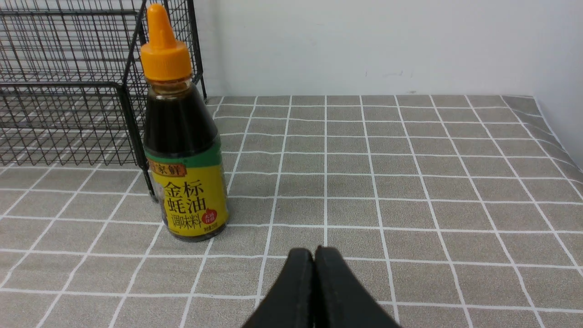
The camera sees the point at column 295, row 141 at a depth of 19 in.
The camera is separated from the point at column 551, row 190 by 16 in.
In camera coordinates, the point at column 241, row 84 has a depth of 23 in.
